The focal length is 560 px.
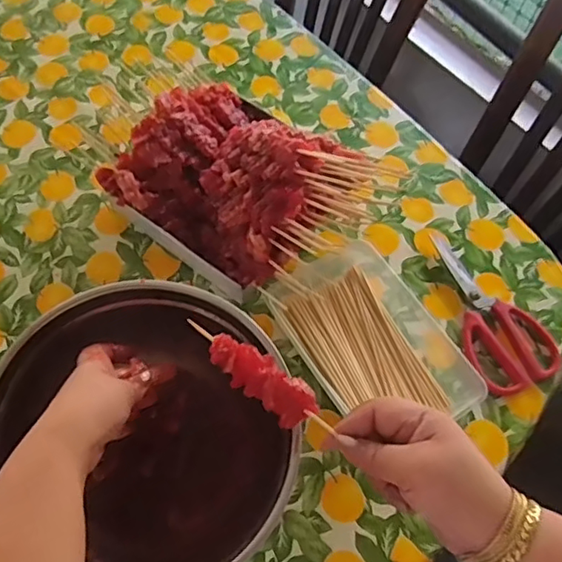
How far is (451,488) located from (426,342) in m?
0.330

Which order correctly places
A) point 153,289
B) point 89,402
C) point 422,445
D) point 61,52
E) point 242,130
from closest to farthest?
point 422,445 < point 89,402 < point 153,289 < point 242,130 < point 61,52

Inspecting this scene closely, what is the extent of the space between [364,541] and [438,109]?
97.7cm

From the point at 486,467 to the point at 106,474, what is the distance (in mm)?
366

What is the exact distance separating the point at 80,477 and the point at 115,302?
7.43 inches

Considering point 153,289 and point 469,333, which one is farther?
point 469,333

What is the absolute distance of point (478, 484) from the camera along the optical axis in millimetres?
365

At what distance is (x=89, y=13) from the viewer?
35.22 inches

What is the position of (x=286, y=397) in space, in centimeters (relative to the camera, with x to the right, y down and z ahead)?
(0.2, 8.9, 42.6)

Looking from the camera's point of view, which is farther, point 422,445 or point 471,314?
point 471,314

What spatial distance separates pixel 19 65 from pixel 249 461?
68.4 cm

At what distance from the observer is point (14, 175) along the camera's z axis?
2.427ft

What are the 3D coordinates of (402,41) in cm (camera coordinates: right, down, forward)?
(25.0, -50.2, 121.5)

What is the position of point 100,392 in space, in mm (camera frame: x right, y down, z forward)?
(-146, 90, 437)

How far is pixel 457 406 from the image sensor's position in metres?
0.662

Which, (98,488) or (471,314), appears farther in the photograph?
(471,314)

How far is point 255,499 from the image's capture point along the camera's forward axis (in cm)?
55.8

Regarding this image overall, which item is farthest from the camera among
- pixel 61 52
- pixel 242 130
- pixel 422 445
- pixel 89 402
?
pixel 61 52

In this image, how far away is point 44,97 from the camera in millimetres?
806

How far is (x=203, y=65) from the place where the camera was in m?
0.866

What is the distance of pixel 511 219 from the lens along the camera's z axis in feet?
2.580

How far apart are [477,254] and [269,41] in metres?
0.472

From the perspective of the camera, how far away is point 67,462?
385mm
